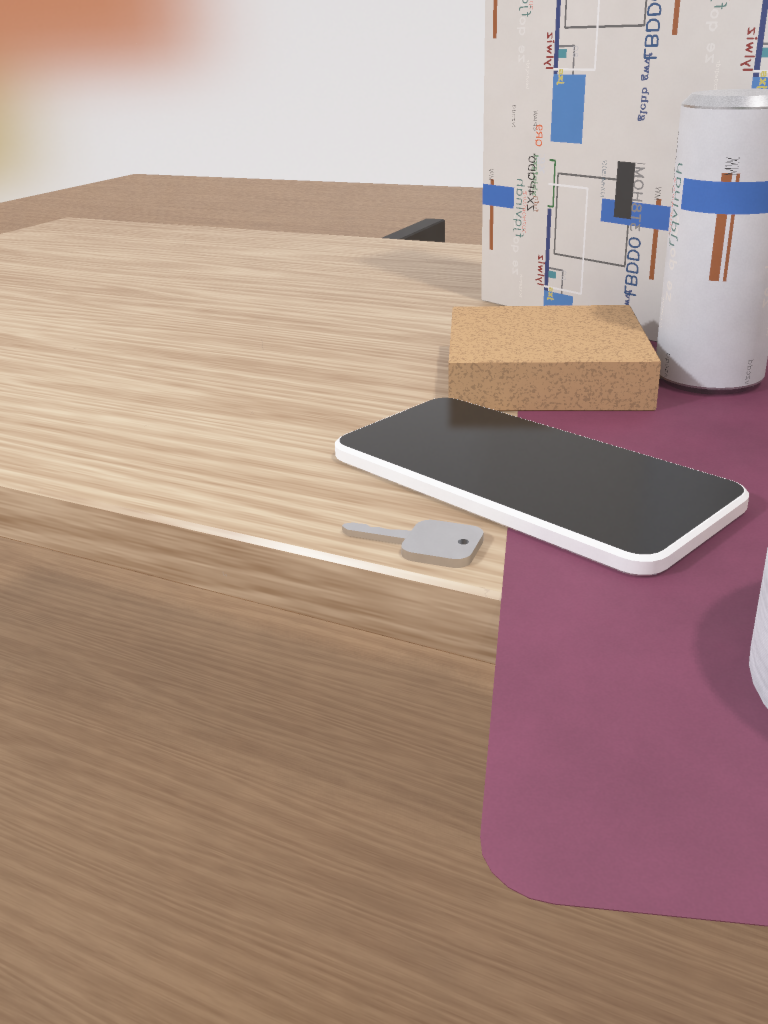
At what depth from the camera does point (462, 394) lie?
0.45 m

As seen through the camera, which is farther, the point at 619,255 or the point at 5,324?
the point at 5,324

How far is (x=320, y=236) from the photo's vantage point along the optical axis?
85.0cm

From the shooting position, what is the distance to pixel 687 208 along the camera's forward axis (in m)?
0.43

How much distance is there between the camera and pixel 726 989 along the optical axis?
0.87 meters

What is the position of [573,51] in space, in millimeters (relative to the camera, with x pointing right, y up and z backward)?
(104, 252, -522)

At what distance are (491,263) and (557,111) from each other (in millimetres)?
105

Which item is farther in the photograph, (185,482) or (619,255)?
(619,255)

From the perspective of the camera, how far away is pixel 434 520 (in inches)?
13.80

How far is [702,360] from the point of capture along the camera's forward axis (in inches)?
17.93

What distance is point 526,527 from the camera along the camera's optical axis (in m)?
0.34

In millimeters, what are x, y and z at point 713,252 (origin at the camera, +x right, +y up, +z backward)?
(150, 118, -433)

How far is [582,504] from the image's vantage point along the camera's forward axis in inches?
13.66

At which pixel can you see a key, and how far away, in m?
(428, 541), 0.336 m

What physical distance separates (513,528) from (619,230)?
0.27 meters

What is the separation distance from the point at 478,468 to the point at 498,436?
34mm

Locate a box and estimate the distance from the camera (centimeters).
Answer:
(552, 358), 44.4 centimeters

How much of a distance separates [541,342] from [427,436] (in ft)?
0.32

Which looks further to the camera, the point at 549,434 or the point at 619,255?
the point at 619,255
